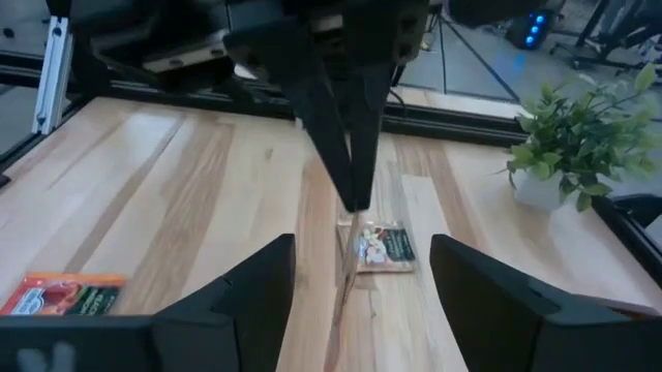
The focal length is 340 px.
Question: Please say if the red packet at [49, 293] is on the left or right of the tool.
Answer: left

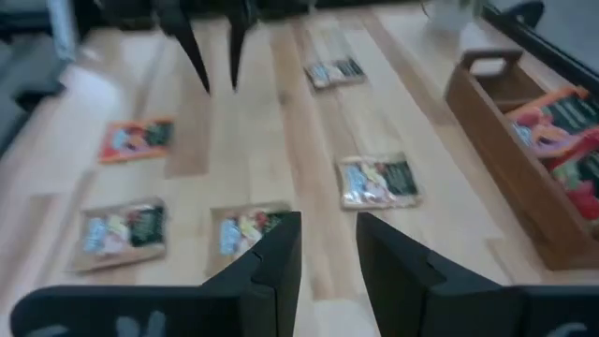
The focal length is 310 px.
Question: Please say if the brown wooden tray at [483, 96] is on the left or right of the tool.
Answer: right

